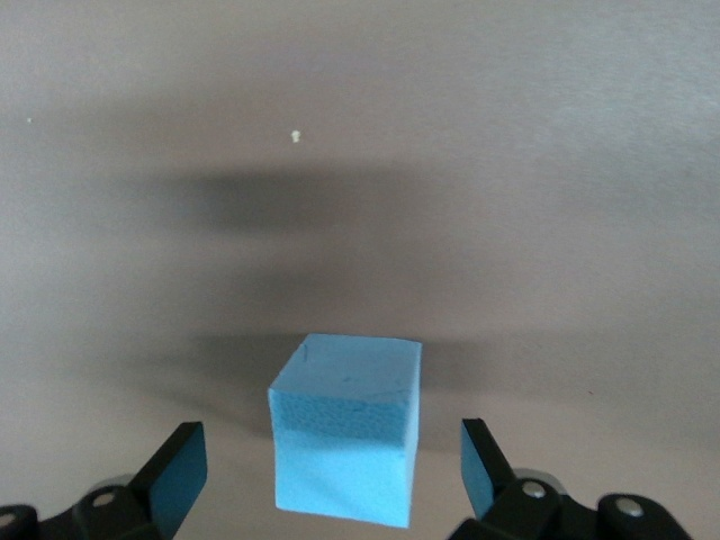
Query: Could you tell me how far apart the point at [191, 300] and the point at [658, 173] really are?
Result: That's roughly 23.5 cm.
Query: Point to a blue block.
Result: [347, 442]
